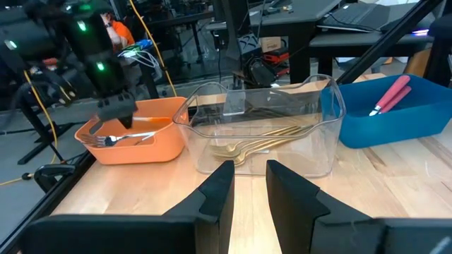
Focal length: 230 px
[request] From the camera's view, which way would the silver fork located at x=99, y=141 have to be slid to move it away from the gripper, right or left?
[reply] Left.
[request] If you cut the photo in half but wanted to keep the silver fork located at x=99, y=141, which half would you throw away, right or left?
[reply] Right.
